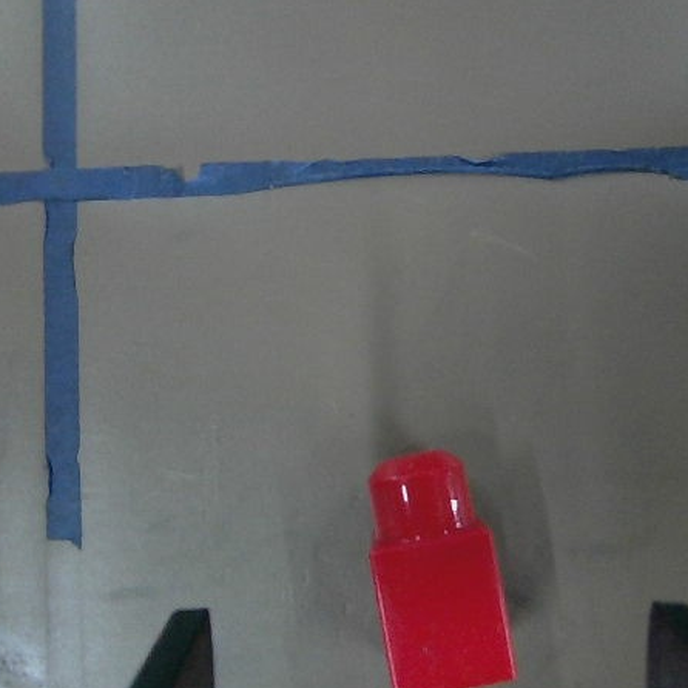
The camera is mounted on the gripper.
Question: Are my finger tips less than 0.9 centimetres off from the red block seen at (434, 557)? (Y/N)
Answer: N

